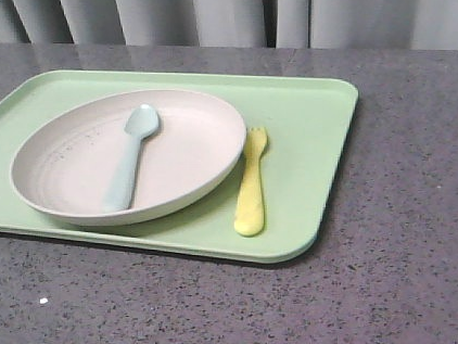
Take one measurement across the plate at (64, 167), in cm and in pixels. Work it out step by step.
Real size: about 19.1 cm
Edges: (12, 181), (244, 135)
Apparent size = sqrt((244 - 12)^2 + (181 - 135)^2) = 237 px
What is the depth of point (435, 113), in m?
0.503
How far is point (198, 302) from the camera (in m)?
0.351
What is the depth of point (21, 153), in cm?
46.0
